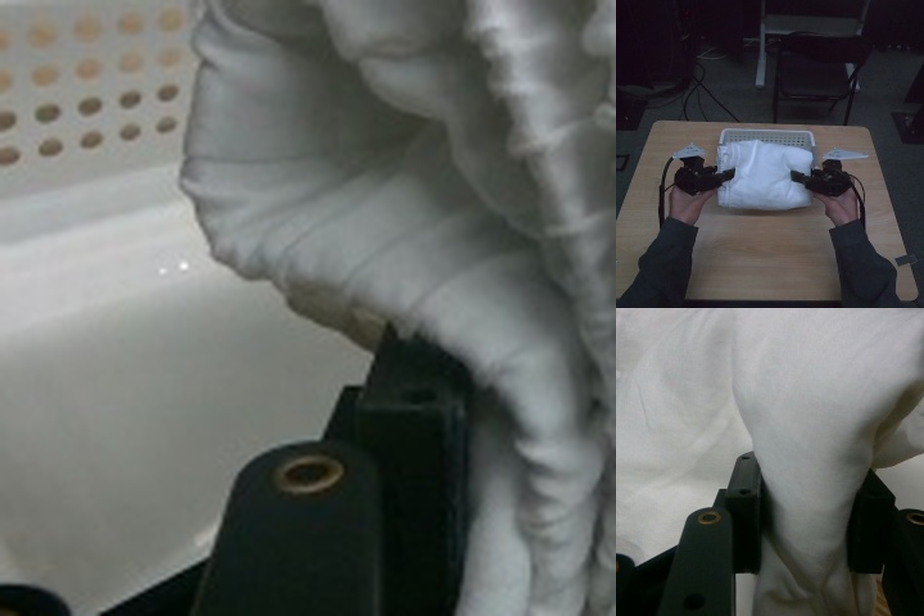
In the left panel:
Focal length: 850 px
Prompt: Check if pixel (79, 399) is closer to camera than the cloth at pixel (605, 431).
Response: no

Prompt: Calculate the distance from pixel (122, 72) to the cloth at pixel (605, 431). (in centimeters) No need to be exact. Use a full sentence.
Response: The Euclidean distance from pixel (122, 72) to the cloth at pixel (605, 431) measures 29 cm.

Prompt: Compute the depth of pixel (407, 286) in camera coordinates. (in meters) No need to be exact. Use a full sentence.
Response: The camera sees pixel (407, 286) at a depth of 0.09 m.

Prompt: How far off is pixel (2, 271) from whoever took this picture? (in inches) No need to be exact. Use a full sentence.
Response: Looking through the camera, pixel (2, 271) is about 13 in away.

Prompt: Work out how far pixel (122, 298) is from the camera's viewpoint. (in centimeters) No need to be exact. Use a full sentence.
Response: From where the picture was taken, pixel (122, 298) is about 33 cm away.

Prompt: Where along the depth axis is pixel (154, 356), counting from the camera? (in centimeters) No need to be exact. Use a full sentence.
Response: Looking through the camera, pixel (154, 356) is about 32 cm away.

